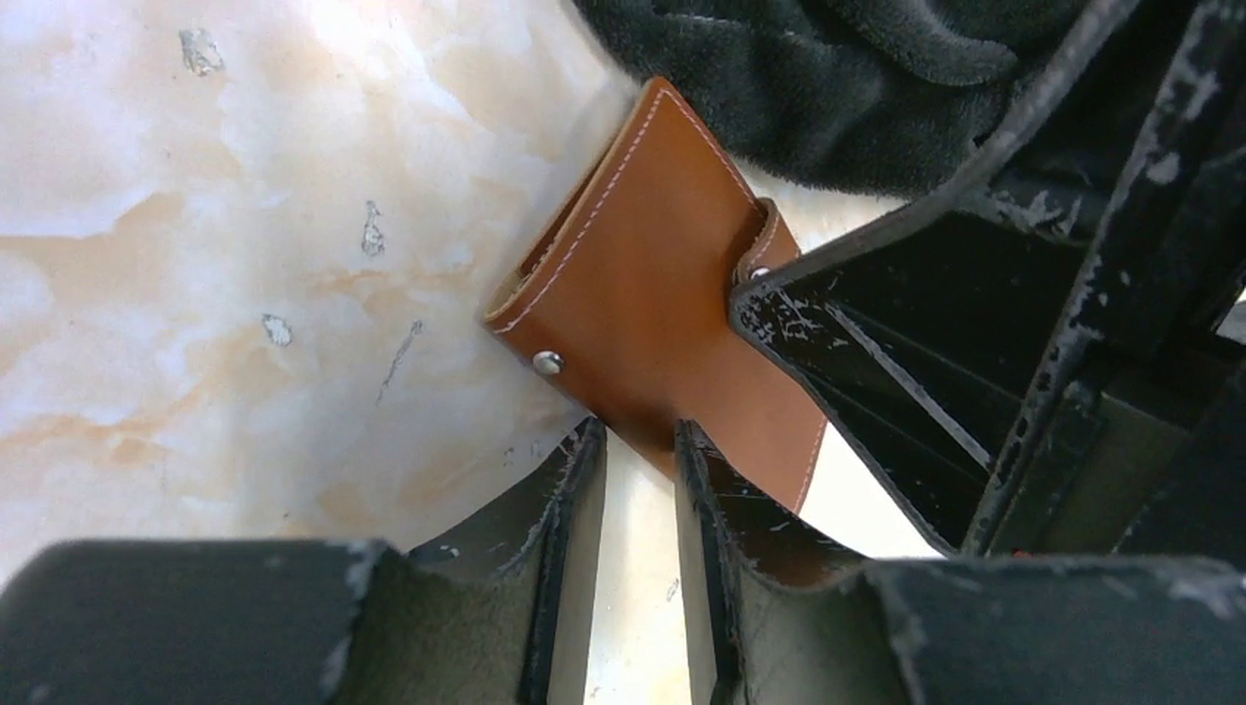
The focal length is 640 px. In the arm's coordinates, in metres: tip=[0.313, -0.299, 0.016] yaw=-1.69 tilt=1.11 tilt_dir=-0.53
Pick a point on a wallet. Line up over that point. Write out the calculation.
Wallet: pixel (607, 309)
Going straight down, the gripper lands at: (633, 434)
Error right in the picture ≈ -0.011 m
Error up in the picture ≈ 0.028 m
Picture right, in the arm's axes = (cos(yaw), sin(yaw)) = (cos(-1.69), sin(-1.69)) = (-0.119, -0.993)
Picture up, in the arm's axes = (-sin(yaw), cos(yaw)) = (0.993, -0.119)
Move = error right · picture right + error up · picture up = -0.011 · (-0.119, -0.993) + 0.028 · (0.993, -0.119) = (0.029, 0.008) m
Goal = tip + move = (0.313, -0.299) + (0.029, 0.008) = (0.342, -0.291) m
Length of the move = √(0.029² + 0.008²) = 0.030 m
Already lined up (within 0.02 m)? 0.030 ≥ 0.02, so no
